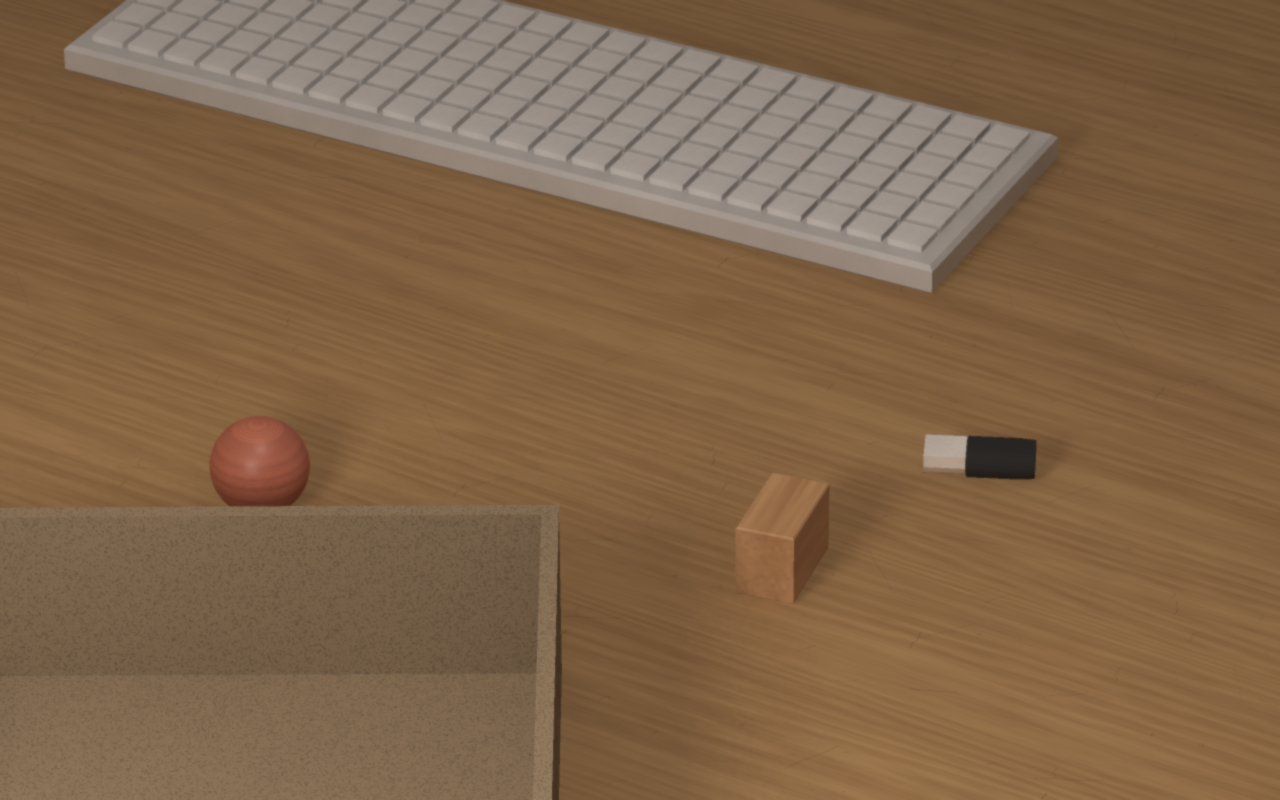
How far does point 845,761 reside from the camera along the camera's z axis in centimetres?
203.2

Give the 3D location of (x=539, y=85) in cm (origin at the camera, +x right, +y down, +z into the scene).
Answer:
(-4.5, -14.0, 243.8)

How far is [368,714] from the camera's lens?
2.054 m

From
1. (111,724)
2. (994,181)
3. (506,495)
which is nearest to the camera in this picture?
(111,724)

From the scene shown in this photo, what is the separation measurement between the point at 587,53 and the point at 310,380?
0.278 metres

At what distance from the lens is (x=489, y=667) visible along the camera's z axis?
2.075 m

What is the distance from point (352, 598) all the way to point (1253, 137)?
1.851 ft

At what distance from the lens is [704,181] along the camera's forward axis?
236.5cm

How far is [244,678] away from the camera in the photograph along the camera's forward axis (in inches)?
81.68

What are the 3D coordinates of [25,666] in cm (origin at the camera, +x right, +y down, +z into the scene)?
(-23.3, 10.1, 207.5)

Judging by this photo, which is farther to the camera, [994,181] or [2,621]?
[994,181]

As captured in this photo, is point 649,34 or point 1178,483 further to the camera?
point 649,34

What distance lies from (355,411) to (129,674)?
0.678ft

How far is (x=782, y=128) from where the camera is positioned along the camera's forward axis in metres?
2.404

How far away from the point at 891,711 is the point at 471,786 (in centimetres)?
16.4

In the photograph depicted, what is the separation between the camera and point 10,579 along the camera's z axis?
6.738 feet

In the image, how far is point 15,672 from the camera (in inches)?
81.74
